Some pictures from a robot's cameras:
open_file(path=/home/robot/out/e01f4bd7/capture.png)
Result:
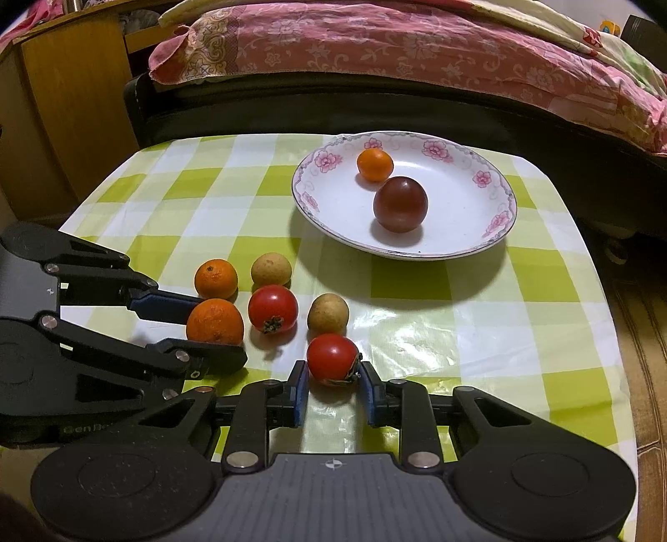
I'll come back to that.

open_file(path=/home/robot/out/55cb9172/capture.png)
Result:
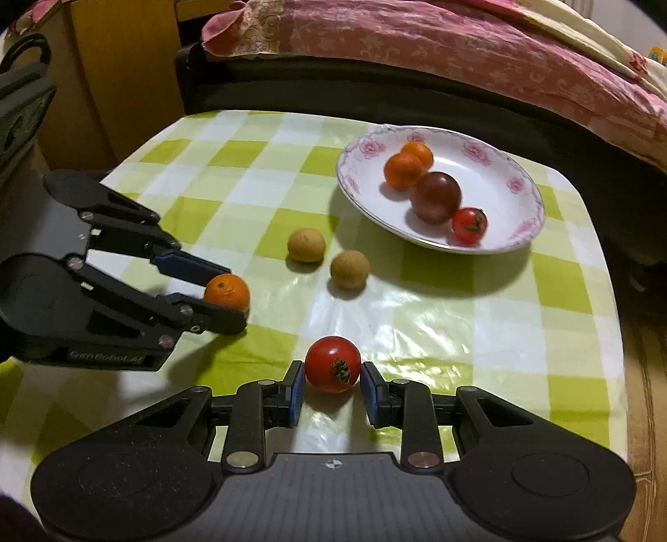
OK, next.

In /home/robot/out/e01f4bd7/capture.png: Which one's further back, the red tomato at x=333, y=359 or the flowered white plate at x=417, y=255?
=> the flowered white plate
